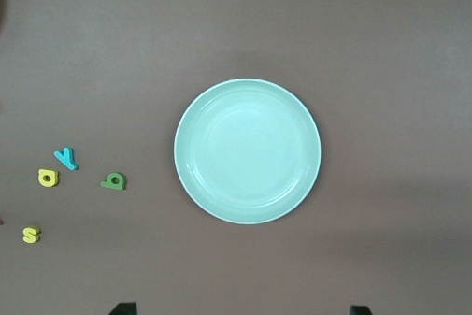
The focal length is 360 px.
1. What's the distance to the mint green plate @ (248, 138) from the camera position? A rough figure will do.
roughly 0.51 metres
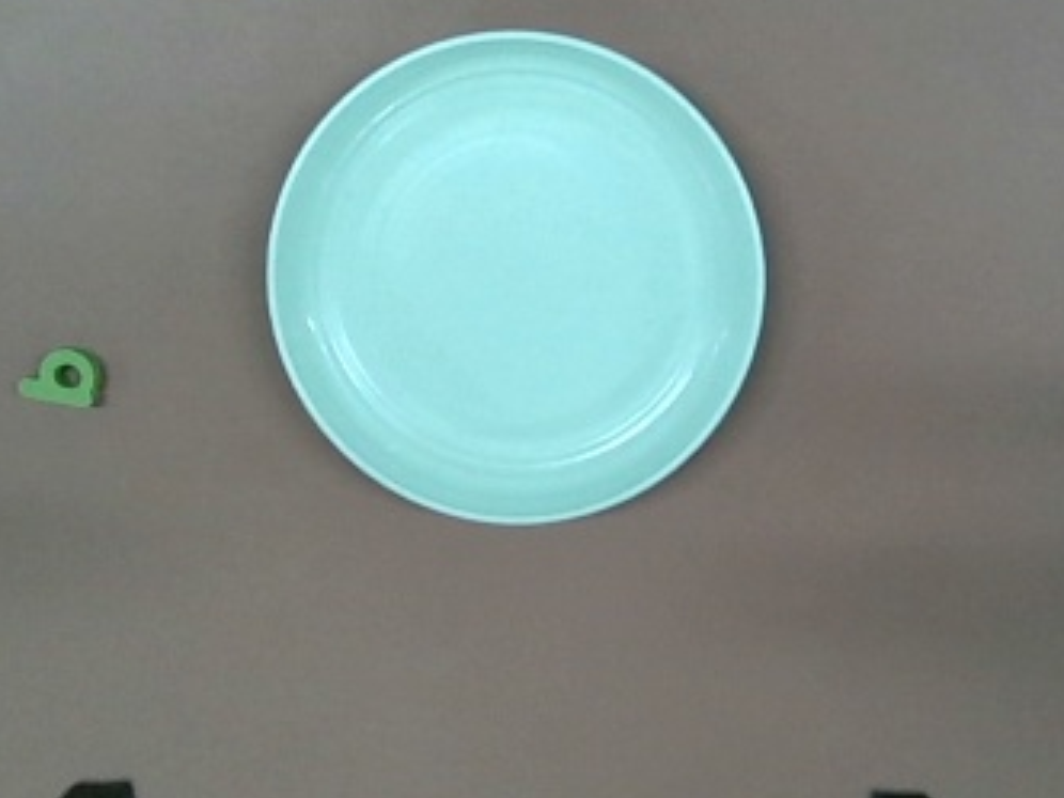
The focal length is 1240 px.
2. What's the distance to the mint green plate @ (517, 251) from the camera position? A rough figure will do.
roughly 0.51 metres
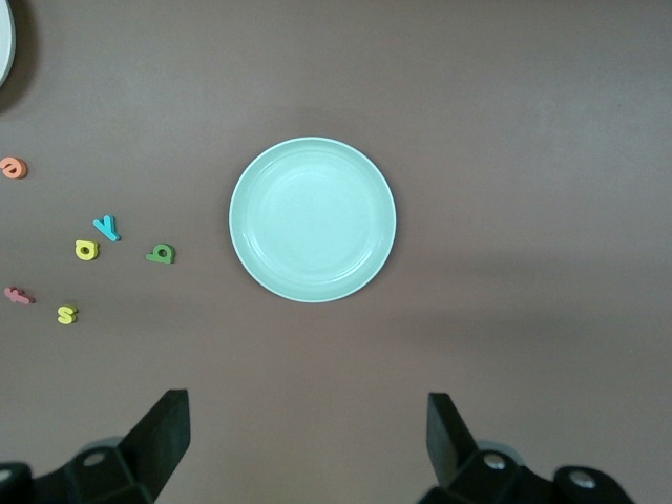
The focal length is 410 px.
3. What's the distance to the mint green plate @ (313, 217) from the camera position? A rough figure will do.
roughly 0.50 metres
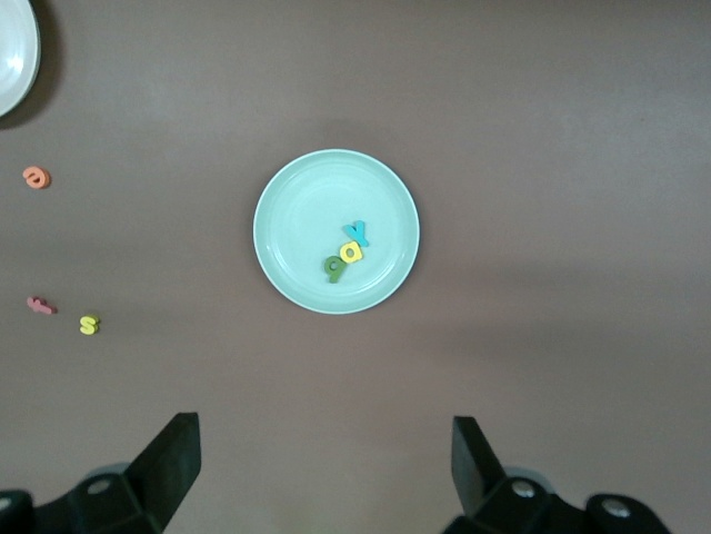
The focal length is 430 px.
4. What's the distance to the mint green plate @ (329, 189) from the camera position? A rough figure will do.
roughly 0.52 metres
